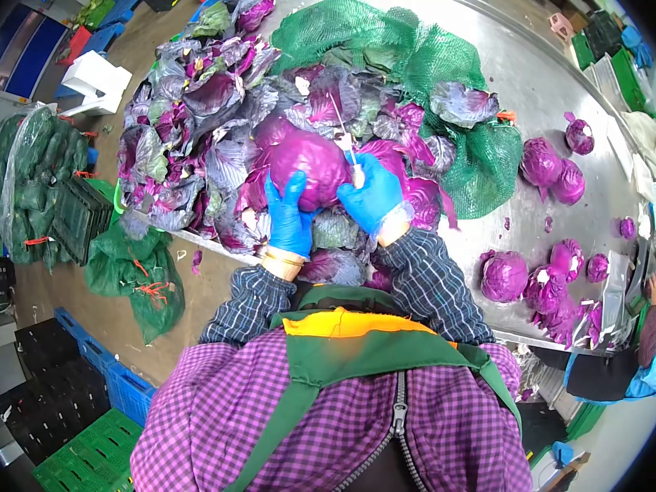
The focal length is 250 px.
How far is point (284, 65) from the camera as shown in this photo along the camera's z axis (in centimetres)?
43.2

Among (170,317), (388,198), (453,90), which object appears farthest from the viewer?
(170,317)

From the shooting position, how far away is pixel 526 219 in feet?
1.69

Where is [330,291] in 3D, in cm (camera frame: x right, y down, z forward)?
(0.4, 7.6, 41.5)

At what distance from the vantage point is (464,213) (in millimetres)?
463

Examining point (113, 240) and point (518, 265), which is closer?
point (518, 265)

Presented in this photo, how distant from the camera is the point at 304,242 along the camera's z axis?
0.36 meters

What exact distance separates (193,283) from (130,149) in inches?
41.45

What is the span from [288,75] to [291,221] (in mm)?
397

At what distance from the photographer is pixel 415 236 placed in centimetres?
29.3

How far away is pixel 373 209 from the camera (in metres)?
0.30

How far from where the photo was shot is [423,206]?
0.49 meters

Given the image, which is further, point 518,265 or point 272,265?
point 518,265

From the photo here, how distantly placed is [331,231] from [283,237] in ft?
0.51

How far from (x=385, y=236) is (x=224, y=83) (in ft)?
1.68

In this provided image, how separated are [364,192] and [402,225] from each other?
0.199 feet

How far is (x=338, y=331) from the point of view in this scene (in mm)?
243

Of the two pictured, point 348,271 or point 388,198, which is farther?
point 348,271

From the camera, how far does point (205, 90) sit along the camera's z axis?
1.493ft

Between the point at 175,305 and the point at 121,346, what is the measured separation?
896 millimetres

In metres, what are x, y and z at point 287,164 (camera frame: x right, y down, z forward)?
(-0.054, -0.111, 0.327)

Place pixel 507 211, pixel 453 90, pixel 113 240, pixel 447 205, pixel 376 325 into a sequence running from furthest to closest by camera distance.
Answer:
pixel 113 240 → pixel 507 211 → pixel 453 90 → pixel 447 205 → pixel 376 325

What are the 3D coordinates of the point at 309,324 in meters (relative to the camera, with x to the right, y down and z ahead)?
(-0.018, 0.081, 0.253)
